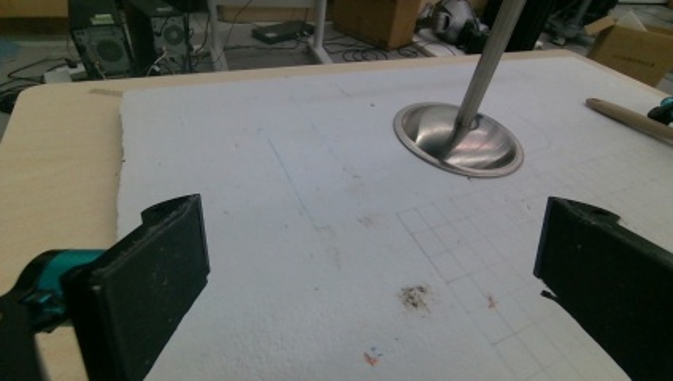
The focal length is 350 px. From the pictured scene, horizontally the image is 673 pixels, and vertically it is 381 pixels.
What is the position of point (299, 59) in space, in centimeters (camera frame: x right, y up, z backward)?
(-23.0, 79.4, -208.8)

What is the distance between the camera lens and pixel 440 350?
214 mm

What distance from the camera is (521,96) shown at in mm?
509

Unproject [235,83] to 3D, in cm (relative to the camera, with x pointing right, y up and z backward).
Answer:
(-12.7, 13.4, -43.2)

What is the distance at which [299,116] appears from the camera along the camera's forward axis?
1.287ft

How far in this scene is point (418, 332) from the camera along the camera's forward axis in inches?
8.66

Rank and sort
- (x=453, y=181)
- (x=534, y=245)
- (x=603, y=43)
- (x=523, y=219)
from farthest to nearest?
(x=603, y=43), (x=453, y=181), (x=523, y=219), (x=534, y=245)

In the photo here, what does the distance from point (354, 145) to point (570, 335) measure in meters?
0.242

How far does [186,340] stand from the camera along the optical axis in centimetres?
20.0

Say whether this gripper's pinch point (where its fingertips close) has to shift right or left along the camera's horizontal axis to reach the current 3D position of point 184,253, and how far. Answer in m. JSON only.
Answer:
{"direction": "left", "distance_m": 0.044}

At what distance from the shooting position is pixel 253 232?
26.4cm

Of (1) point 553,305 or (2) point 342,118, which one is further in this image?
(2) point 342,118

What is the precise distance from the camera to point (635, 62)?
2.246 meters

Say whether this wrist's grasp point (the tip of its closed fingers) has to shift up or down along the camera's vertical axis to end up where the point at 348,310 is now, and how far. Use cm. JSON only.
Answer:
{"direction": "down", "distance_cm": 7.1}

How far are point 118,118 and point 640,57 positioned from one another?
2982 millimetres

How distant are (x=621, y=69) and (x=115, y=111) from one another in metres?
2.981

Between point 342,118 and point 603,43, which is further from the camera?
point 603,43

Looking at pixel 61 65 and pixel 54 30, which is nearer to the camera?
pixel 61 65

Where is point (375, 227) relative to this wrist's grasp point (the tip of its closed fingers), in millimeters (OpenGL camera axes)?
(22, -23, -169)

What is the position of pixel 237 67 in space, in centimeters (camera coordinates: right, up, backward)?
(-56.0, 69.1, -193.0)

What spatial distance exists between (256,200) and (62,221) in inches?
5.97

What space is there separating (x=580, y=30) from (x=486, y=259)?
12.146ft

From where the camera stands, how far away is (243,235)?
26.1 cm

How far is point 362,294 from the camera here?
236 mm

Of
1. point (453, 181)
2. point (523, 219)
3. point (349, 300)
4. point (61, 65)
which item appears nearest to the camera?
point (349, 300)

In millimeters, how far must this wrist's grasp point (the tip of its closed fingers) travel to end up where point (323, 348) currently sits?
128

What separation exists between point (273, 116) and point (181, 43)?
1.405 m
